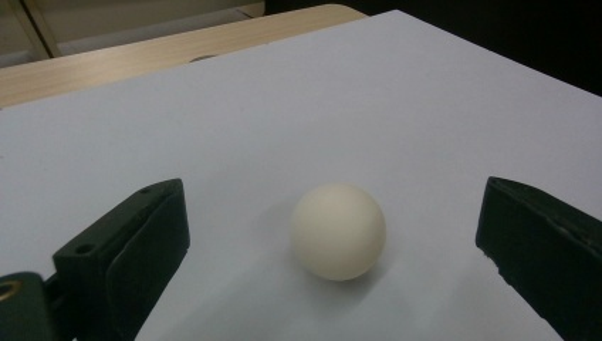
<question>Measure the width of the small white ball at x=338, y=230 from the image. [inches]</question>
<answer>The width of the small white ball at x=338, y=230 is 1.4 inches.</answer>
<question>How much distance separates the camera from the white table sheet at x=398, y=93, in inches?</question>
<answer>From where the picture was taken, the white table sheet at x=398, y=93 is about 9.6 inches away.</answer>
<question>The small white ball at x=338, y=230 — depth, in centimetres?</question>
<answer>Relative to the camera, the small white ball at x=338, y=230 sits at a depth of 11.1 centimetres.</answer>
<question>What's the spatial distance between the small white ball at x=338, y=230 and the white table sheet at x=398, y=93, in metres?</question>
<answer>Between the small white ball at x=338, y=230 and the white table sheet at x=398, y=93, the distance is 0.168 metres.</answer>
